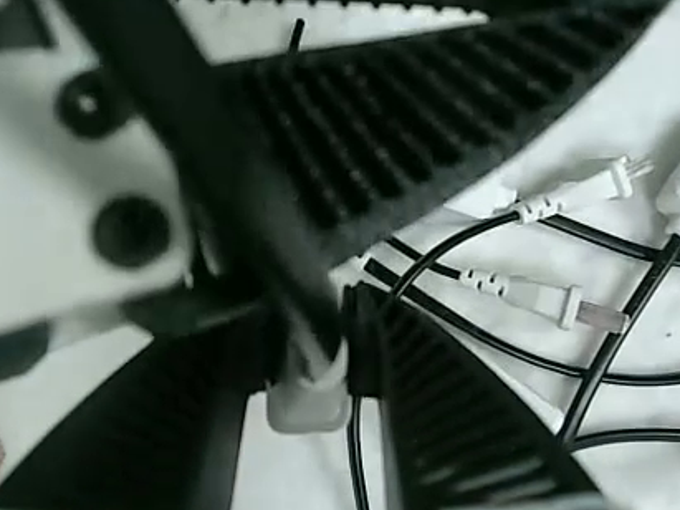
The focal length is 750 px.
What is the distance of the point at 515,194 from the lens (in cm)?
26.9

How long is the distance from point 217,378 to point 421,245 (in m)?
0.161

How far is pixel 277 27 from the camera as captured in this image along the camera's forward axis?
0.295 metres

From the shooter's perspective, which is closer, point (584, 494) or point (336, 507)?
point (584, 494)

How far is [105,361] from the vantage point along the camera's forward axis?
242 millimetres

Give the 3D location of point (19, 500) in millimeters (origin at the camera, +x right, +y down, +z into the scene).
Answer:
(-34, 26, 82)

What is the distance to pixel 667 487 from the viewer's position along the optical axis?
0.239m

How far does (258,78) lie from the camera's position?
0.273 feet

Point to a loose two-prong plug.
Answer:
(584, 308)

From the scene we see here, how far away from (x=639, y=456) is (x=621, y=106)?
0.127 meters

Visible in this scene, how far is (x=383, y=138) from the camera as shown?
80mm

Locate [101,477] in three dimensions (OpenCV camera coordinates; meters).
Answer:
(-0.027, 0.025, 0.087)

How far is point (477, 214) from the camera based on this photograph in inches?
10.33

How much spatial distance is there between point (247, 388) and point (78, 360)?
143 millimetres

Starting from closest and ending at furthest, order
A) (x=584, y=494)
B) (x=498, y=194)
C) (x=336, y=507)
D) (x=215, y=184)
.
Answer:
(x=215, y=184) < (x=584, y=494) < (x=336, y=507) < (x=498, y=194)

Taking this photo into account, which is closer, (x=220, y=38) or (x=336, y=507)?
(x=336, y=507)

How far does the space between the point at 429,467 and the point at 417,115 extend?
4.0cm

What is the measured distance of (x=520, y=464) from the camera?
89mm
